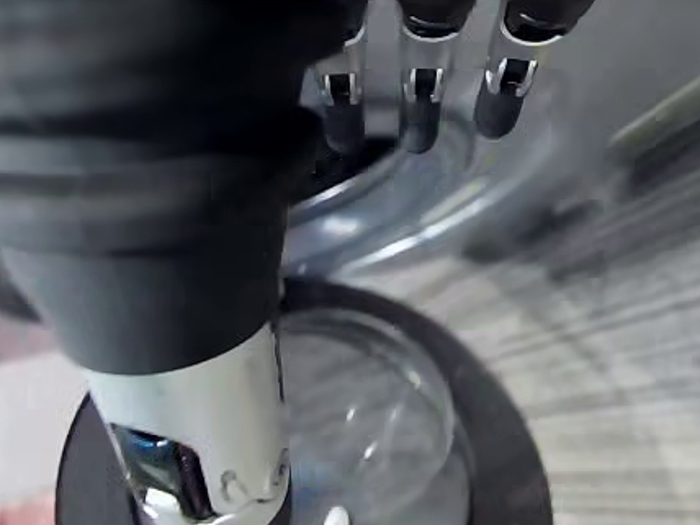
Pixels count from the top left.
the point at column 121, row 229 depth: 6 cm
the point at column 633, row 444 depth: 62 cm
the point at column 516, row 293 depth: 73 cm
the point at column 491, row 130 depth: 19 cm
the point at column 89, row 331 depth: 6 cm
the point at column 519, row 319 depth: 73 cm
